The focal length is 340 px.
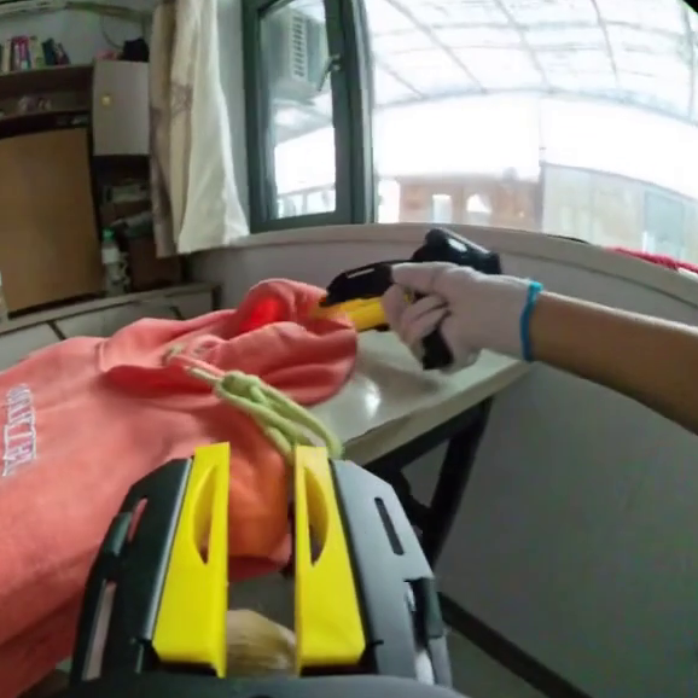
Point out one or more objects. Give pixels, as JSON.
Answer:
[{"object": "grey window-sill wall", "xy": [655, 535]}]

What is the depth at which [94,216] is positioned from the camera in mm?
1095

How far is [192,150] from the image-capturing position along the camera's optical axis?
3.242 ft

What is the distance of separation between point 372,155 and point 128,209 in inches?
40.87

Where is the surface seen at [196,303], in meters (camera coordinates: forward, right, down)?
(1.315, -0.610, -0.211)

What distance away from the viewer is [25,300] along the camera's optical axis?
35.33 inches

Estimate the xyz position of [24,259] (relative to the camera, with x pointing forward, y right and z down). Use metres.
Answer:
(0.887, -1.137, -0.441)

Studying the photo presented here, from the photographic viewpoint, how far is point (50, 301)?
3.201ft

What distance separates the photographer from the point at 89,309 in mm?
981

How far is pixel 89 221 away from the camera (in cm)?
108.0

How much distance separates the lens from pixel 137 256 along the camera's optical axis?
1.233 meters

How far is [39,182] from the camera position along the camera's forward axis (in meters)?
0.897
